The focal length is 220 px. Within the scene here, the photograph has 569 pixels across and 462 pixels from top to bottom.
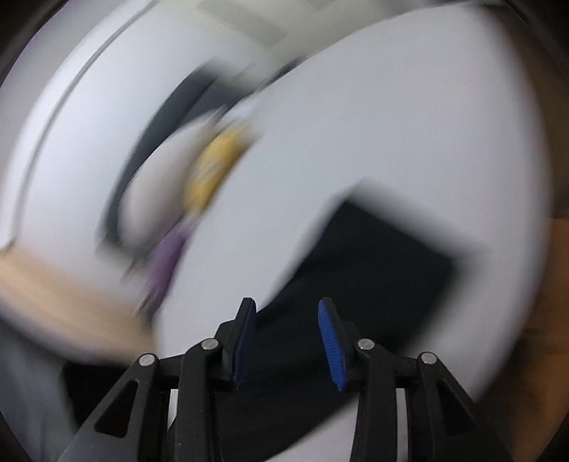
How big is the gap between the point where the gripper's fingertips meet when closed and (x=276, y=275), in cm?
24.6

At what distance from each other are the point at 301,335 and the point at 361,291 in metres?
0.090

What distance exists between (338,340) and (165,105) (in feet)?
7.443

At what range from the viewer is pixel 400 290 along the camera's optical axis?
197mm

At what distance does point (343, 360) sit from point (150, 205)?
1509mm

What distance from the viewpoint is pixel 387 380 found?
5.6cm

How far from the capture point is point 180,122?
163.8 centimetres

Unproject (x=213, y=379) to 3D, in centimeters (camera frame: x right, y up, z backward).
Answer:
(-2.4, -4.6, -6.2)

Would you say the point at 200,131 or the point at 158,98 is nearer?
the point at 200,131

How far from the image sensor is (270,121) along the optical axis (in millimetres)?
843

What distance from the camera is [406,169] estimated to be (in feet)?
0.826

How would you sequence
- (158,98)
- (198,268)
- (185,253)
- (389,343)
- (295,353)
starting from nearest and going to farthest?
(389,343) → (295,353) → (198,268) → (185,253) → (158,98)

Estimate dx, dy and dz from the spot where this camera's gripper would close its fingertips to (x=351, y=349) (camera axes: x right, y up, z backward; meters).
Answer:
(0.024, -0.003, 0.055)

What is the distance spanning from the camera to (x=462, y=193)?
18.1 centimetres

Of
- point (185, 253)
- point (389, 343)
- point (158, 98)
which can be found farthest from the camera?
point (158, 98)

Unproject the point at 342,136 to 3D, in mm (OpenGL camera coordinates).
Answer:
(113, 216, -391)

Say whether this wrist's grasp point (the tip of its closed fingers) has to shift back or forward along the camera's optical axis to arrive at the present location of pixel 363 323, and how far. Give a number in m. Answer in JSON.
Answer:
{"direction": "forward", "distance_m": 0.072}

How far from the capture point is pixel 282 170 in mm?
530

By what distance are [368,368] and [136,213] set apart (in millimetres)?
1607

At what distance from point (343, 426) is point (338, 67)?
0.946 m

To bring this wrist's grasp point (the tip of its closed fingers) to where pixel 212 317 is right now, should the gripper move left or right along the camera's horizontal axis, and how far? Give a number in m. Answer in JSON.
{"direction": "left", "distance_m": 0.179}

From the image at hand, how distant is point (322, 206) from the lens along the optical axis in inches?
13.98

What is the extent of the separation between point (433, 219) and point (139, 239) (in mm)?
1670

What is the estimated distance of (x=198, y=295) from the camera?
24.54 inches

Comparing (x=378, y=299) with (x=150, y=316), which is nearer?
(x=378, y=299)

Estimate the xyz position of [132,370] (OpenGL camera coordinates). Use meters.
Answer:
(-0.056, -0.046, -0.055)

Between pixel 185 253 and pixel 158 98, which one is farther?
pixel 158 98
